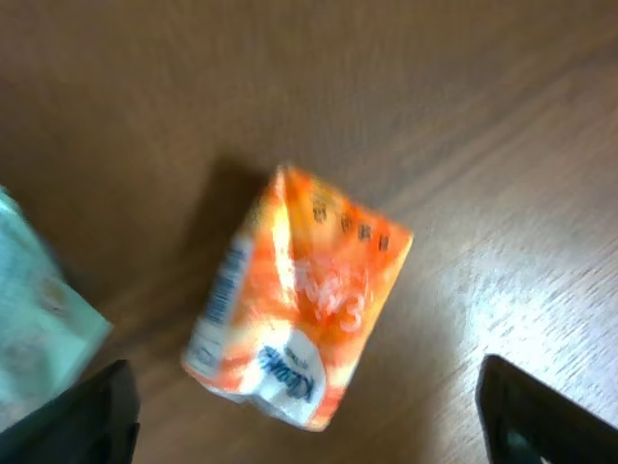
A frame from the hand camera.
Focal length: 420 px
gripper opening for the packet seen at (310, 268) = 5.3 centimetres
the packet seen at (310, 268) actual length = 7.5 centimetres
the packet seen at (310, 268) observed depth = 13.6 centimetres
